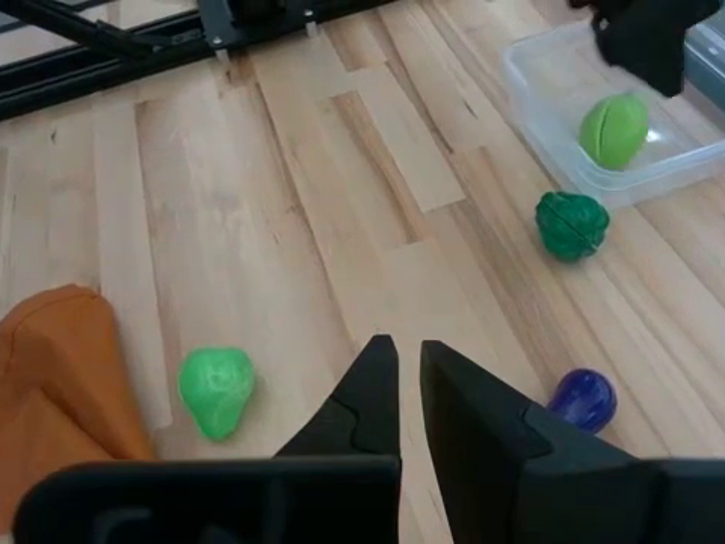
| pixel <195, 432> vs pixel <168, 174> farther | pixel <168, 174> |
| pixel <647, 401> vs pixel <633, 508> farther | pixel <647, 401> |
| pixel <414, 519> vs pixel <148, 120> farther | pixel <148, 120> |
